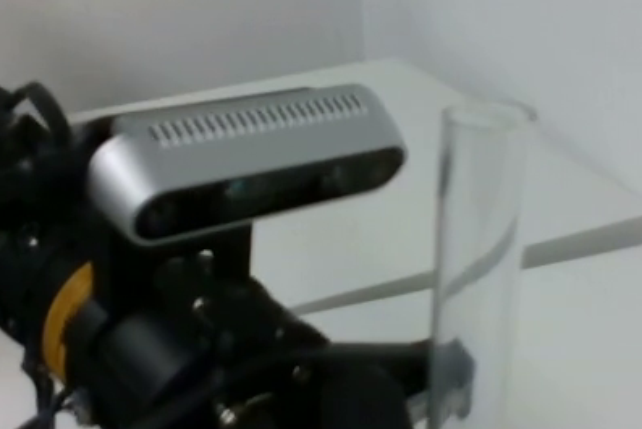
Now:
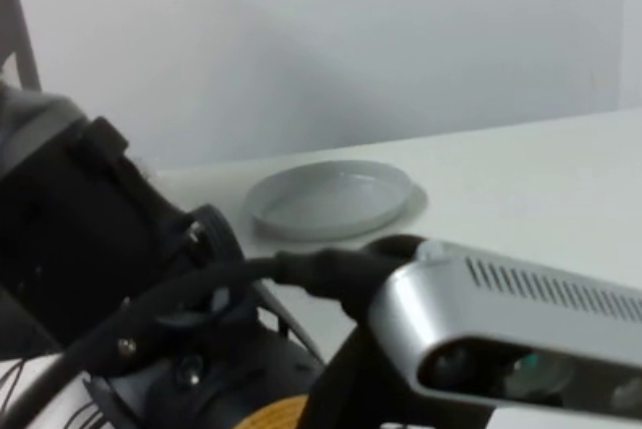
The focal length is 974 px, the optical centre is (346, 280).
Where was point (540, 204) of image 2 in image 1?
hidden
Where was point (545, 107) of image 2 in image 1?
[299, 63]
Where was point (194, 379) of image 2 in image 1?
[33, 242]
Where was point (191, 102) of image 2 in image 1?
out of view
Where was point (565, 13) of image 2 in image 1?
out of view
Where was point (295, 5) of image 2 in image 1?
out of view
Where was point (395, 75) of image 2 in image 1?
[150, 38]
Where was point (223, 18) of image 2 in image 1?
out of view
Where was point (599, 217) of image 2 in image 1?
hidden
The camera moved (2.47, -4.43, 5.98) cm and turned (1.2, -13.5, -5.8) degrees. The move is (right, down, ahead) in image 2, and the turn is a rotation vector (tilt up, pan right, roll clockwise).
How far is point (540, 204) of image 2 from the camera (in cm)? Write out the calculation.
Match in image 1: hidden, so can't triangulate
Depth by eye ≈ 111.6 cm
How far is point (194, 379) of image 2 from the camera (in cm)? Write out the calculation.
Match in image 1: (33, 242)
Lens distortion: small
With the camera's turn undone = (33, 242) rotated by (-1.2, 13.5, 5.8) degrees = (276, 245)
Disparity in y = 245 − 379 = -134 px
Pixels from centre = 245 − 280 = -35 px
Depth = (focal length × move down − pixels from centre × move ahead) / disparity = (974 × (-4.43) − (-35) × 5.98) / (-134) = (-4314.82 − (-209.3)) / (-134) = -4105.52 / (-134) = 30.6 cm
